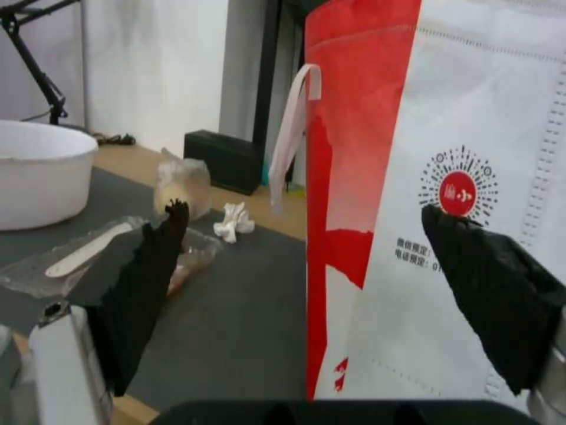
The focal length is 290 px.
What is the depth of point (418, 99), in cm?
17.6
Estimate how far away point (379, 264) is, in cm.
19.0
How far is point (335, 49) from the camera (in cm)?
22.4
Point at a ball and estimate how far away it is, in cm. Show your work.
Pixel: (182, 183)
Endpoints: (155, 183), (210, 187)
Apparent size = sqrt((210 - 155)**2 + (187 - 183)**2) = 55 px
Physical size ~ 10.2 cm
Distance = focal length * physical size / apparent size = 290 * 10.2 / 55 = 53.8 cm
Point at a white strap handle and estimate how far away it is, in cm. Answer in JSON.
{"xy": [292, 126], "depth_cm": 25.6}
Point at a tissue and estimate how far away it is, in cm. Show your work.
Pixel: (233, 222)
Endpoints: (214, 233), (246, 212)
Apparent size = sqrt((246 - 214)**2 + (233 - 212)**2) = 38 px
Physical size ~ 7.6 cm
Distance = focal length * physical size / apparent size = 290 * 7.6 / 38 = 58.0 cm
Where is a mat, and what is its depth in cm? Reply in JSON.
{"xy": [236, 307], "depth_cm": 39.4}
